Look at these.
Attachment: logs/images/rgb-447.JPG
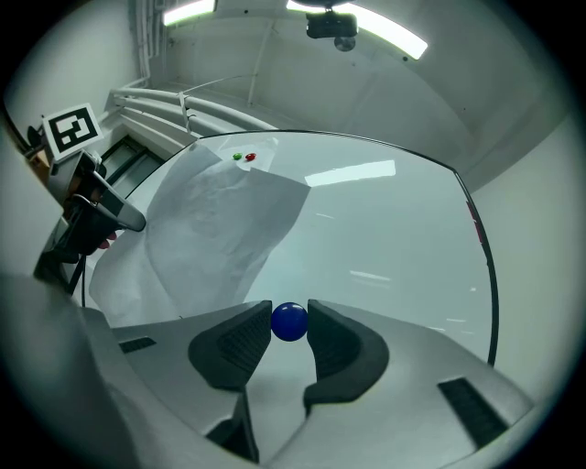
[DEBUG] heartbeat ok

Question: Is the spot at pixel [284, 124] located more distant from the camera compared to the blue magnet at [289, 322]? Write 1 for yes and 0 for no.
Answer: 1

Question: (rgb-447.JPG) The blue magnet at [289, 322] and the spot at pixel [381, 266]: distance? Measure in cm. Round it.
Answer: Around 12 cm.

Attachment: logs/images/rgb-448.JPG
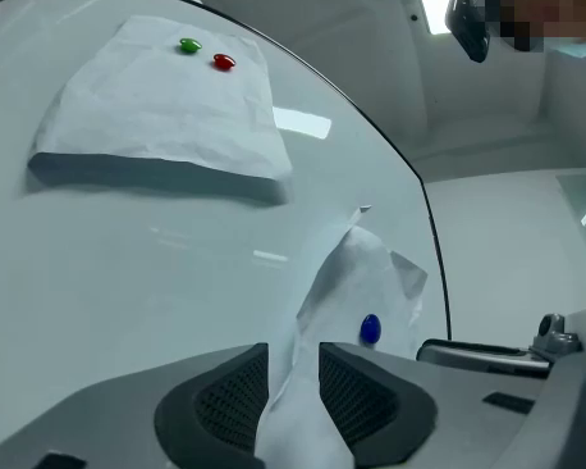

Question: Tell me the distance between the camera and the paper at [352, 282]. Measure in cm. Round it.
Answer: Around 18 cm.

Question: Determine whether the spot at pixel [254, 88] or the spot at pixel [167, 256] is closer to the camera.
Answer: The spot at pixel [167, 256].

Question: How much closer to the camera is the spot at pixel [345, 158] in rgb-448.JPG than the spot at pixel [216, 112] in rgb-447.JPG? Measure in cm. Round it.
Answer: 53 cm.

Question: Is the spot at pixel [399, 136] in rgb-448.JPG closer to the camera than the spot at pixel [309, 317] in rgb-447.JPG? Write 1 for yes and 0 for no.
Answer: 0

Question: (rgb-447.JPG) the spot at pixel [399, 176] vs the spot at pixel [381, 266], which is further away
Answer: The spot at pixel [399, 176].

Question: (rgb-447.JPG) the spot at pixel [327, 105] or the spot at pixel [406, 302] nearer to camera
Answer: The spot at pixel [406, 302].

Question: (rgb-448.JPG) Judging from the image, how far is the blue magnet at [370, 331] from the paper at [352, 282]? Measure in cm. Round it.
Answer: Around 5 cm.

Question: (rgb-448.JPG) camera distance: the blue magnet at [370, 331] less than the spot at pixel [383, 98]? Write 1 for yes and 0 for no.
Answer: 1

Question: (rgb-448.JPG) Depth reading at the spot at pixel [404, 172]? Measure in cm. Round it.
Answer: Around 47 cm.

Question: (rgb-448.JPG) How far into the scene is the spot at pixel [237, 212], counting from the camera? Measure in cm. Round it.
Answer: Around 14 cm.

